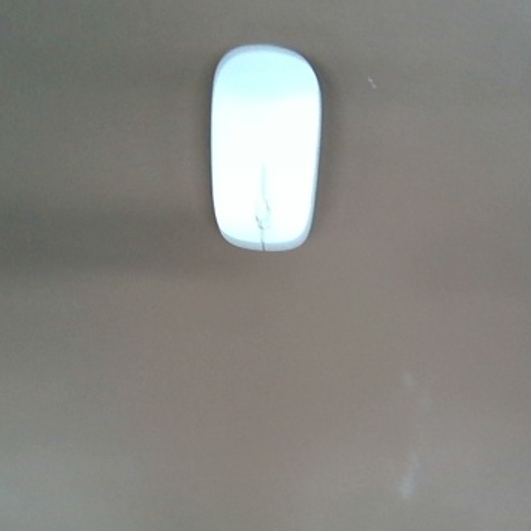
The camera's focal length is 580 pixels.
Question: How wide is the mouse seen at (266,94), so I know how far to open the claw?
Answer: 6.2 centimeters or so.

